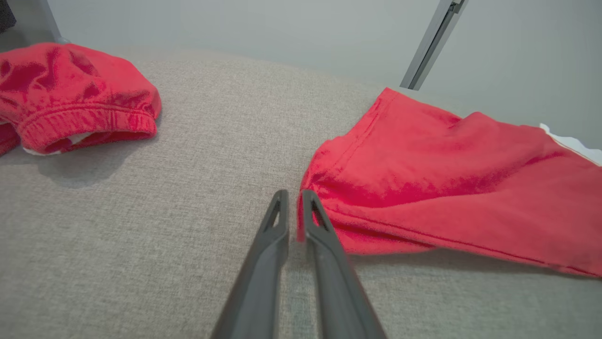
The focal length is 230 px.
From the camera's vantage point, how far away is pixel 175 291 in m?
0.12

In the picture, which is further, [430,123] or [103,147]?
[430,123]

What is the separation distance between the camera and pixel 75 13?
0.56 meters

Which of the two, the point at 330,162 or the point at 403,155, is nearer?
the point at 330,162

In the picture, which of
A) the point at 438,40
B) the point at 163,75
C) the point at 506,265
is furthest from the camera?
the point at 438,40

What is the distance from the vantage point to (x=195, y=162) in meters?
0.17

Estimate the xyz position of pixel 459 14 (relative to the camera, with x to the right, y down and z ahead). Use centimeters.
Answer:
(39.1, -41.3, 54.7)

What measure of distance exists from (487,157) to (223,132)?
24.4cm

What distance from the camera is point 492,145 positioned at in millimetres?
226

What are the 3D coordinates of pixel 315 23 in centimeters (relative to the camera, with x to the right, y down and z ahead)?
(3.5, -39.2, 56.5)

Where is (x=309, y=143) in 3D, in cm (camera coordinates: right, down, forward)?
(0.7, -3.4, 21.2)

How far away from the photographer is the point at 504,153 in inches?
8.50

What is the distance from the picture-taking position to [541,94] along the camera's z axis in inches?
26.09

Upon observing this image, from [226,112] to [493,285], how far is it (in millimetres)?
256

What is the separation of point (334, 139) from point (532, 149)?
7.91 inches

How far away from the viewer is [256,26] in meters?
0.57

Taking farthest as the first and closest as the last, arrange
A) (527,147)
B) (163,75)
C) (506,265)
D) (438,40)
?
(438,40), (163,75), (527,147), (506,265)

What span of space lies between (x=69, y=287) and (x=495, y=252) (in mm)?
250

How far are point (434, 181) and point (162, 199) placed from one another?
0.20 meters

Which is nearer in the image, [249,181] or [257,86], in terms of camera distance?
[249,181]

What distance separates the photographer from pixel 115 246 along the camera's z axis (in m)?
0.13

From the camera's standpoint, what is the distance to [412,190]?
17.3 cm

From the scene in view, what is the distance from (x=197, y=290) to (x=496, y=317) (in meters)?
0.18
